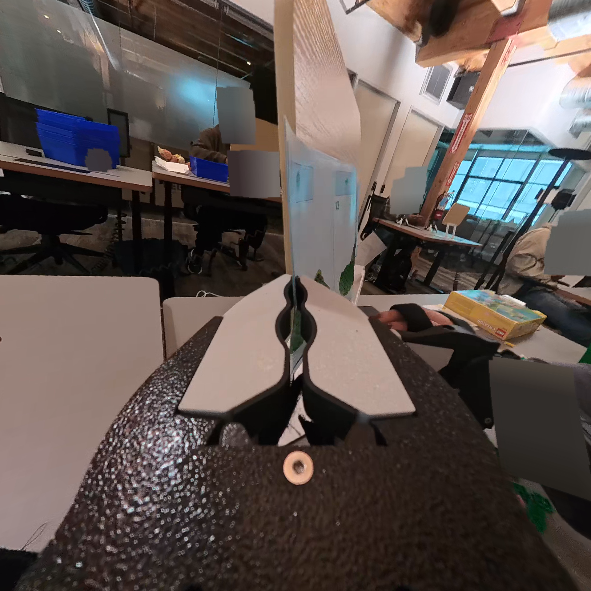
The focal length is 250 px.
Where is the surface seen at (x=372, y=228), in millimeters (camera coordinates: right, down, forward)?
(990, -860, 3170)

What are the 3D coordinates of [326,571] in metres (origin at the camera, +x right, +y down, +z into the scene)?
(0.005, 0.042, 0.038)

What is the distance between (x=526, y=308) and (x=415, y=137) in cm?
491.0

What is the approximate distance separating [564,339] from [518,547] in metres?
1.186

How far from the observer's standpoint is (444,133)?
16.044 ft

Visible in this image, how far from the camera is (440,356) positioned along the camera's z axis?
0.601ft

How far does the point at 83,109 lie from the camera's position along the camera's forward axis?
2.560 m

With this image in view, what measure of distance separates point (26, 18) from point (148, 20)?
102.4cm

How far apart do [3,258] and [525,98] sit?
253.18 inches

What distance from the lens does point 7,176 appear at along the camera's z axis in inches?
43.61

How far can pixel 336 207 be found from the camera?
0.179 metres

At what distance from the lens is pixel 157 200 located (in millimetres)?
3421

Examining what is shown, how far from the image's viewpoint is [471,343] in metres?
0.180

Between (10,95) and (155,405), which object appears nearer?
(155,405)

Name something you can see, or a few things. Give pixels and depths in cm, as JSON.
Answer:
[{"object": "yellow lego box", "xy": [492, 315], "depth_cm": 72.8}, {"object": "light wooden board", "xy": [315, 86], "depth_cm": 13.7}, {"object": "pale-blue printed instruction booklet", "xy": [321, 204], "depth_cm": 15.2}]

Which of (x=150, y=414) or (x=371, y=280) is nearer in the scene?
(x=150, y=414)

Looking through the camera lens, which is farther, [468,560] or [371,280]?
[371,280]

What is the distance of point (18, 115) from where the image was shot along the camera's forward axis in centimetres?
148.9
